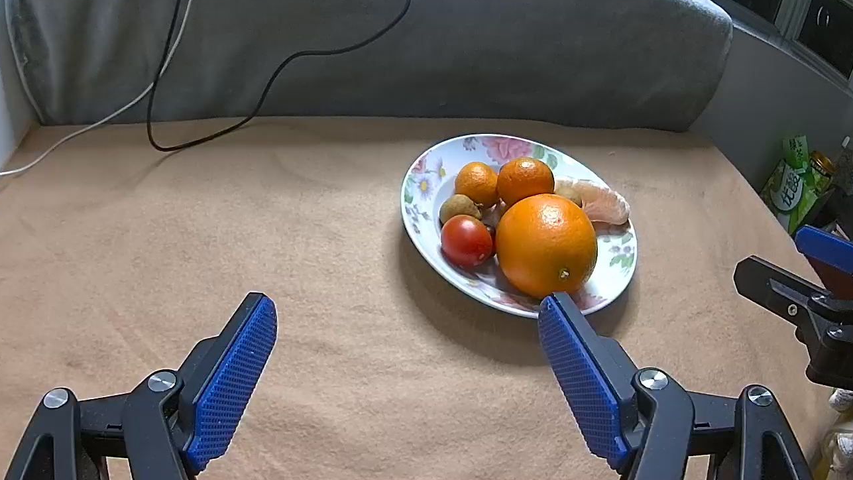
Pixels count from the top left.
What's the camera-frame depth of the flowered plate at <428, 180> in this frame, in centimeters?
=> 30.2 centimeters
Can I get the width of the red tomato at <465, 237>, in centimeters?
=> 3.2 centimeters
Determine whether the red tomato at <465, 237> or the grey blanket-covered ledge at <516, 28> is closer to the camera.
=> The red tomato
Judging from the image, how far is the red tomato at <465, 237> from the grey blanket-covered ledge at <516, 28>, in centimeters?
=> 22.3 centimeters
